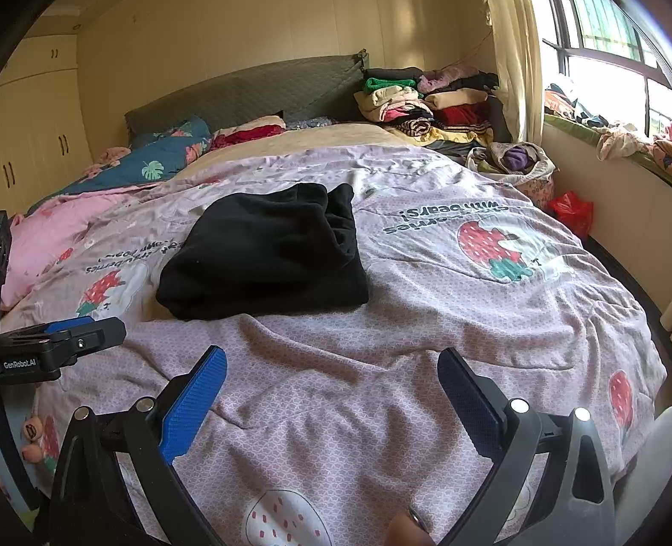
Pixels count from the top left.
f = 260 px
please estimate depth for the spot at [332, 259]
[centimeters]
21 cm
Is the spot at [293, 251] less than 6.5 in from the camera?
no
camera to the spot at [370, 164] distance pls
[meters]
0.61 m
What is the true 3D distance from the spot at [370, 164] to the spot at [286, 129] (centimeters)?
132 cm
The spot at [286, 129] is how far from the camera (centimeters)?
161 cm
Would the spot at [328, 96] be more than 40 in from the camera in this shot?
yes
